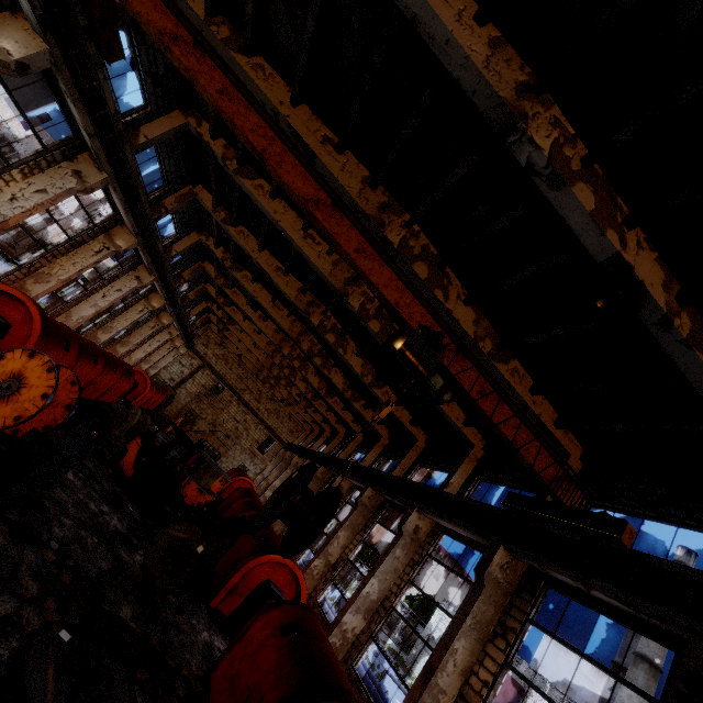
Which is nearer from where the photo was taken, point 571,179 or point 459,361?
point 571,179

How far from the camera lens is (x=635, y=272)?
20.0ft

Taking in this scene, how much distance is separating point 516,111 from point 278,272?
45.5 feet

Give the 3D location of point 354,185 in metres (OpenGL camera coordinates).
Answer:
(0.08, 4.65, -9.83)

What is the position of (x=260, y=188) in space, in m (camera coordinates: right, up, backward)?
(-3.51, 6.31, -13.60)

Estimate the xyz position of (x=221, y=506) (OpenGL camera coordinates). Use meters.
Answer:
(-7.68, -9.17, -20.73)

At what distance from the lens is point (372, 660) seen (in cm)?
2644

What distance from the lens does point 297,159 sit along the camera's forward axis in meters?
8.13

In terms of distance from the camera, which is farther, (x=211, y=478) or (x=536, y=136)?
(x=211, y=478)

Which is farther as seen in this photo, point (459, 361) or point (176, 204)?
point (176, 204)

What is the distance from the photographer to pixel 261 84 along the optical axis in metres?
9.41

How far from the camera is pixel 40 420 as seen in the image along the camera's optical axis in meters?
8.63

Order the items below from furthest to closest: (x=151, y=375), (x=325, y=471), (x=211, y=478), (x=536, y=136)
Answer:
(x=151, y=375) → (x=325, y=471) → (x=211, y=478) → (x=536, y=136)

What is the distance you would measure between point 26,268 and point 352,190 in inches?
536

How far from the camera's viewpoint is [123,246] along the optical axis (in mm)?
15781

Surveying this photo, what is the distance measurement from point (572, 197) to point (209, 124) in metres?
12.4

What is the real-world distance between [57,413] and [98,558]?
143 inches

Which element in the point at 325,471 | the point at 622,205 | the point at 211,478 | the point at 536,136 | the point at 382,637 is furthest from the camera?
the point at 382,637

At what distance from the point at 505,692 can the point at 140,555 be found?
1011 inches

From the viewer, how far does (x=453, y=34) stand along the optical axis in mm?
5605

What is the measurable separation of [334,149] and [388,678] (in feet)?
111

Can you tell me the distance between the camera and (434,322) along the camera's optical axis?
864 centimetres

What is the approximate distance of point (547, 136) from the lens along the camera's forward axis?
596 centimetres
